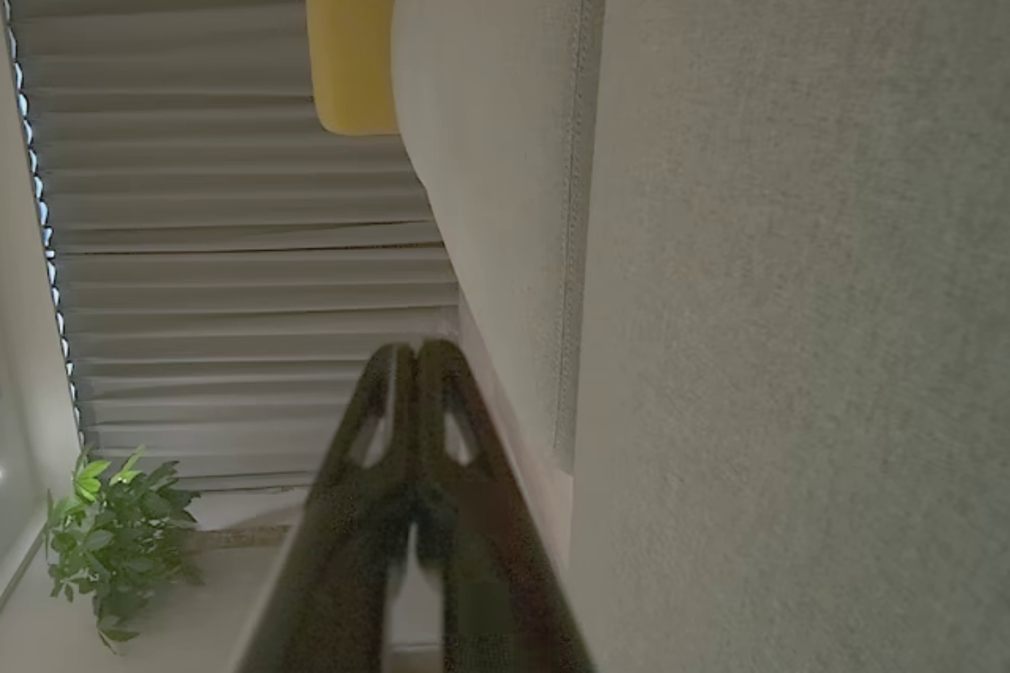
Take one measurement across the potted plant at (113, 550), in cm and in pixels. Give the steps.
Physical span ≈ 56.9 cm
Endpoints: (51, 553), (184, 548)
Span in pixels = sqrt((184 - 51)^2 + (553 - 548)^2) = 133 px
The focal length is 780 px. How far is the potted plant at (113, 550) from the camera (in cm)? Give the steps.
Distance from the camera = focal length * physical span / span in pixels = 780 * 56.9 / 133 = 333.7 cm
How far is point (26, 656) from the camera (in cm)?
319.7
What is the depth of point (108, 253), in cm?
385.7
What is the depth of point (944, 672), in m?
0.149
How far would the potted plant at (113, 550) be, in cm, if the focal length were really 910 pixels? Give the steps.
Distance from the camera = focal length * physical span / span in pixels = 910 * 56.9 / 133 = 389.3 cm
